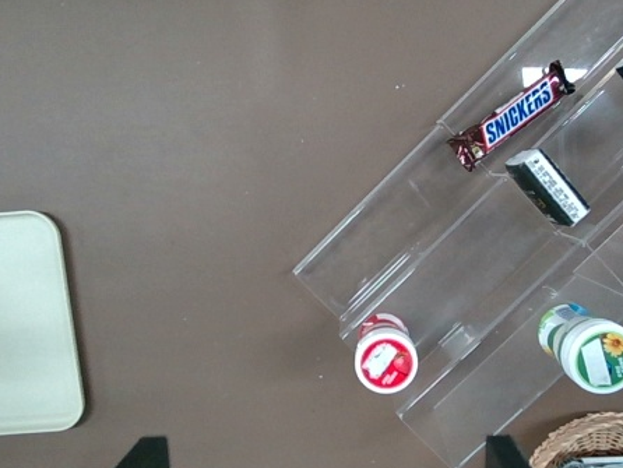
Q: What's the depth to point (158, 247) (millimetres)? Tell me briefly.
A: Close to 648 millimetres.
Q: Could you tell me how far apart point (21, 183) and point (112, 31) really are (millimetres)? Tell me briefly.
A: Best guess: 197 millimetres.
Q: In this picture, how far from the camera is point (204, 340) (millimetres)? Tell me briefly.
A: Around 649 millimetres.
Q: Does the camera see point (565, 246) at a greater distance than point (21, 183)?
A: no
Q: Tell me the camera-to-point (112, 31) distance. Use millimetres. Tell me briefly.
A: Estimated at 632 millimetres.
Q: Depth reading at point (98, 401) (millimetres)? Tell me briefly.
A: About 671 millimetres from the camera.
